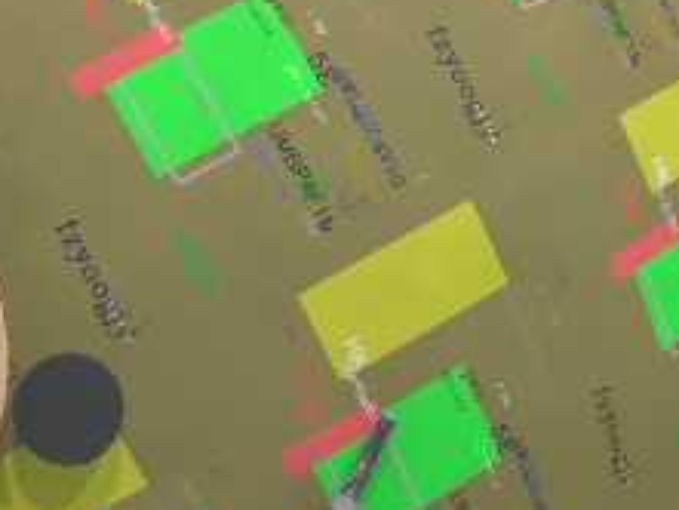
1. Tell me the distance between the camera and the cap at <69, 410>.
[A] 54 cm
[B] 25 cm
B
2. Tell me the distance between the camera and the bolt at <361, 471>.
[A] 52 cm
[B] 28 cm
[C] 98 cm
B
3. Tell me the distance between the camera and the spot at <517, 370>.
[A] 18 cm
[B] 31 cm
B
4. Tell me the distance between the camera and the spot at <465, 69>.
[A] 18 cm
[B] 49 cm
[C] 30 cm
C
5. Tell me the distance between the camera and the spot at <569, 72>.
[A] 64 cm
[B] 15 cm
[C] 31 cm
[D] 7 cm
C
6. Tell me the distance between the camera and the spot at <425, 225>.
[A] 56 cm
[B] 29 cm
B
